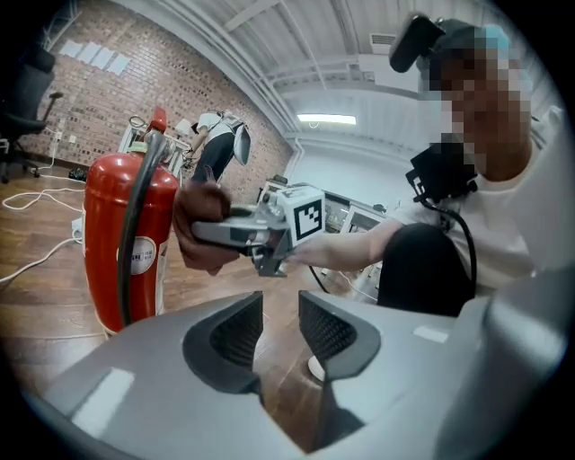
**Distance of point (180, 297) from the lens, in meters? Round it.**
around 0.34 m

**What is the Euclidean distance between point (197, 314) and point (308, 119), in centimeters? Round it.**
around 294 cm

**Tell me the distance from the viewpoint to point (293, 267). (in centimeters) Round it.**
around 102 cm

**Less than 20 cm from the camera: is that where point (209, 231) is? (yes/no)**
yes

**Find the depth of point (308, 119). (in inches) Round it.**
around 83 in

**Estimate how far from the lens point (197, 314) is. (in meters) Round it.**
around 0.06 m

